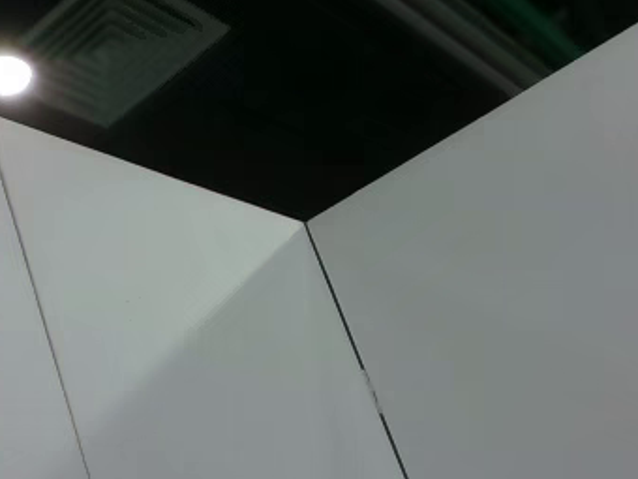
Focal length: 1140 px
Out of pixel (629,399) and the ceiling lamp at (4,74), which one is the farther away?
ceiling lamp at (4,74)

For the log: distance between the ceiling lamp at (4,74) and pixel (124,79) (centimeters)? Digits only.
35.6

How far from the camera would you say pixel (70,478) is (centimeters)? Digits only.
61.5

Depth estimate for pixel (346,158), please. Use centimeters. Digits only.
385.0

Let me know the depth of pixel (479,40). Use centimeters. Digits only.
385.7

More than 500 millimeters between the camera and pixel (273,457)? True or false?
True.

